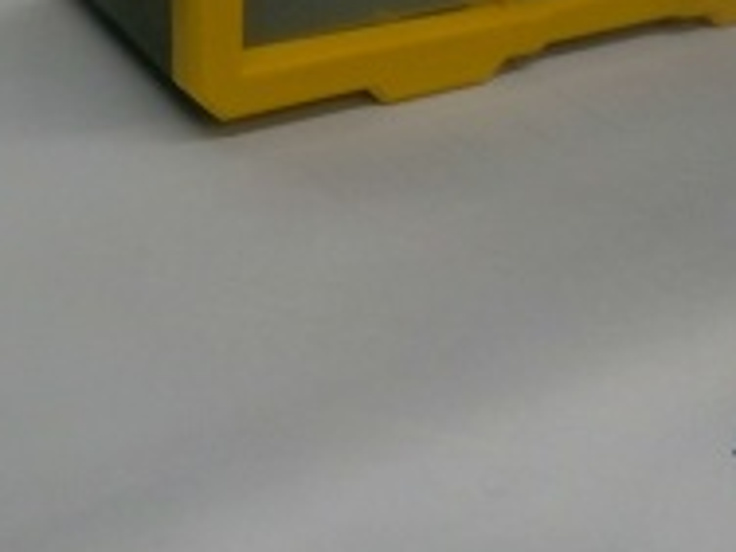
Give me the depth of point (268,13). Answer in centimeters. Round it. 29
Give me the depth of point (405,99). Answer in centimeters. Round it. 33
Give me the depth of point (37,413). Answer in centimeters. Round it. 19
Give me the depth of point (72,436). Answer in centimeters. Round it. 18
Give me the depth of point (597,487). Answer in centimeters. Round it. 19
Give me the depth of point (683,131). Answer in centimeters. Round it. 34
